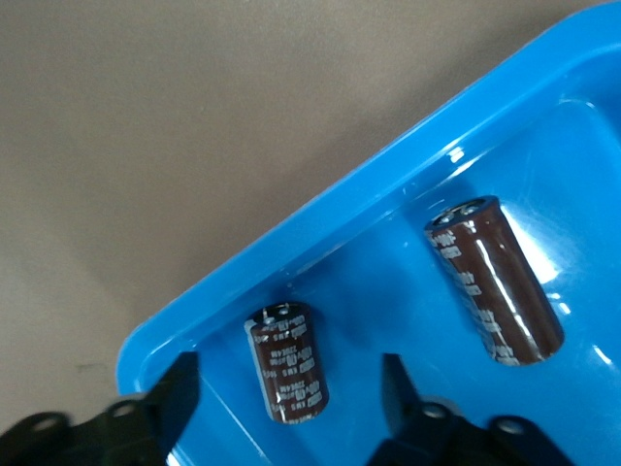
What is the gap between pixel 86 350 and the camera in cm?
20.8

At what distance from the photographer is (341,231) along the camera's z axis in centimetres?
14.0

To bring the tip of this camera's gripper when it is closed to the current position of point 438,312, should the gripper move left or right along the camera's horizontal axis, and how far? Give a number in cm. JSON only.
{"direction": "right", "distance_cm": 6.6}

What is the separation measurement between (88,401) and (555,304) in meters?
0.25

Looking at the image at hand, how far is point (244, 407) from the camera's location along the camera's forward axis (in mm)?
196

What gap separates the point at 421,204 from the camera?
15.7 centimetres

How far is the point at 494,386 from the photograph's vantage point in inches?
6.68

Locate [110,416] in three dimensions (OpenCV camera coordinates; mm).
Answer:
(-58, 51, 107)

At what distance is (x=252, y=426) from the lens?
0.20 m

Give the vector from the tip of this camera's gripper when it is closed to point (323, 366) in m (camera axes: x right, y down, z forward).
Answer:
(0.015, 0.001, 0.018)

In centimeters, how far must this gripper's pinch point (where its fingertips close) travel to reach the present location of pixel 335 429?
4.8

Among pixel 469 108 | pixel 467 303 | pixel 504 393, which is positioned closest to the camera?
pixel 469 108

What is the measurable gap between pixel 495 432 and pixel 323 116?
0.421 ft

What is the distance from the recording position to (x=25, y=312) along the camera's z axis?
0.21 metres

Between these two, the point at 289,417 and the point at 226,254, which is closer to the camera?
the point at 289,417

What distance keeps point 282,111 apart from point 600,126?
4.89 inches

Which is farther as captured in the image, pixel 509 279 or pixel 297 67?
pixel 297 67

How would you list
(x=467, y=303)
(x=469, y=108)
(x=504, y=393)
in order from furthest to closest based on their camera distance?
(x=504, y=393)
(x=467, y=303)
(x=469, y=108)

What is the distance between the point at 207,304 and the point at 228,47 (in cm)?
11.0

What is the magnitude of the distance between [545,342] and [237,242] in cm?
13.4

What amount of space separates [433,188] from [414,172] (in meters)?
0.03

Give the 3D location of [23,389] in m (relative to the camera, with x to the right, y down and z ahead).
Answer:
(-0.172, 0.091, 0.222)

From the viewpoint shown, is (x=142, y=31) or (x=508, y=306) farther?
(x=142, y=31)

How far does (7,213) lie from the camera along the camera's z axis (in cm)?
19.8

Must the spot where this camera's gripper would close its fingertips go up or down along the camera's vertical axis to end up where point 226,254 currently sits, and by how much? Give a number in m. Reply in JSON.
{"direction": "up", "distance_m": 0.054}

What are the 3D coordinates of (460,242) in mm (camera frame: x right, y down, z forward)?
(52, 2, 134)

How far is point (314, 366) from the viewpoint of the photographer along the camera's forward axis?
16.2 centimetres
